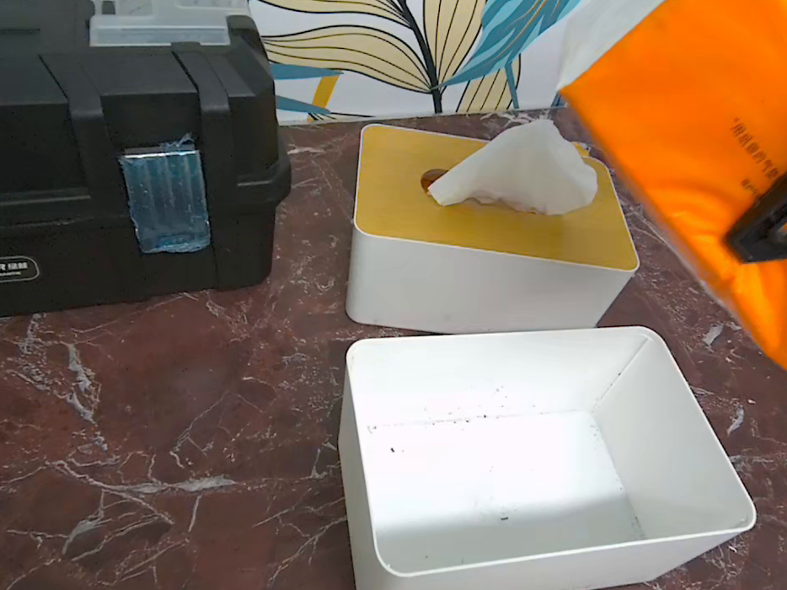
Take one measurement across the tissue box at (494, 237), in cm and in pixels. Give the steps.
True size ≈ 21.0 cm
Edge pixels: (354, 223), (635, 251)
Size in pixels = √((635 − 354)² + (251 − 223)²) = 282 px
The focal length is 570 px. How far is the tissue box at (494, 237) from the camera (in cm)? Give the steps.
Depth = focal length × true size / size in pixels = 570 × 21.0 / 282 = 42.4 cm
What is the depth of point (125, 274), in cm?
41.4
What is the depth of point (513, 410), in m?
0.43
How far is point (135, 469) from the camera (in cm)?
36.8
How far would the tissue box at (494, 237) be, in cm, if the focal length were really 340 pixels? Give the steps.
Depth = focal length × true size / size in pixels = 340 × 21.0 / 282 = 25.3 cm
